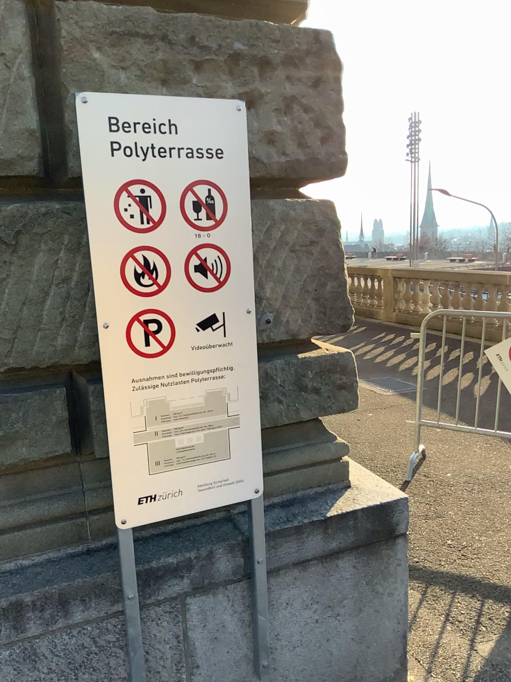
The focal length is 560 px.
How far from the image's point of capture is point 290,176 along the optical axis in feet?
6.03

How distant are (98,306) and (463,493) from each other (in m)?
2.81

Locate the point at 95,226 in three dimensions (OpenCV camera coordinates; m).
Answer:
(-0.39, -0.26, 1.38)

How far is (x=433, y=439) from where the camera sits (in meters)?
4.29

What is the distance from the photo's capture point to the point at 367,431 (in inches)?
176

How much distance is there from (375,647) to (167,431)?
1167 millimetres

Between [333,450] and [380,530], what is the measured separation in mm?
306

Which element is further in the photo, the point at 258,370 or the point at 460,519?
the point at 460,519

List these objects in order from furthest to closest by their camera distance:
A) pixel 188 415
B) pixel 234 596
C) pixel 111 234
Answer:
pixel 234 596 > pixel 188 415 > pixel 111 234

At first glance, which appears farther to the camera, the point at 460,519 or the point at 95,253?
the point at 460,519

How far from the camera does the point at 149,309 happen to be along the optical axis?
4.68 feet

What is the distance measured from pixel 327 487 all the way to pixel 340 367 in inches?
16.6

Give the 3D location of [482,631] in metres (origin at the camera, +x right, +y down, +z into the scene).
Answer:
(0.92, 1.20, 2.27)

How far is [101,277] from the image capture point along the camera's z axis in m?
1.38

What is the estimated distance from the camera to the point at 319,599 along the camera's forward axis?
72.3 inches

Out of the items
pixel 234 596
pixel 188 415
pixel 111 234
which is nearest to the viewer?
pixel 111 234

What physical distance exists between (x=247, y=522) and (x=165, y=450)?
1.26 ft

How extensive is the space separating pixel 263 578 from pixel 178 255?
1.02 meters

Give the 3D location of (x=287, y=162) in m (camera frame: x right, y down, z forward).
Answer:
(0.11, -0.55, 1.82)

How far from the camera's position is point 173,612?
1.69 meters

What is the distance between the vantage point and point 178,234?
1.44m

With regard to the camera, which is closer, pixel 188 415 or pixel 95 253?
pixel 95 253

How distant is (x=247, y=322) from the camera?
1545 millimetres
